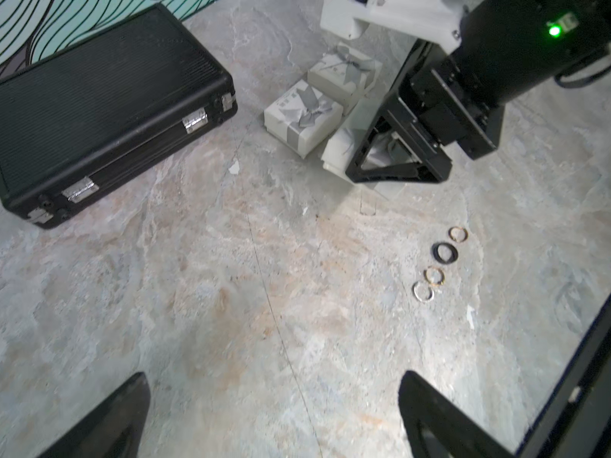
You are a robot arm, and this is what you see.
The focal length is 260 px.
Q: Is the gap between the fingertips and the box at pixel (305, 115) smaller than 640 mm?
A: Yep.
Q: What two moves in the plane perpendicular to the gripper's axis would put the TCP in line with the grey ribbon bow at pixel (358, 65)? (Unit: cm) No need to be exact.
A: 12 to the right, 12 up
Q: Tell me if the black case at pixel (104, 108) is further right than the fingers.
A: Nope.
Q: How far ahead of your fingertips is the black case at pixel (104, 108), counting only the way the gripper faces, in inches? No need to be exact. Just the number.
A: 11
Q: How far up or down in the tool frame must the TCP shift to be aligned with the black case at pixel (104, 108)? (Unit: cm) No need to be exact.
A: 7 up
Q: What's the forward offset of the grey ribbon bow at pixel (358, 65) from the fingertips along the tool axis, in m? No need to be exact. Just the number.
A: 0.35
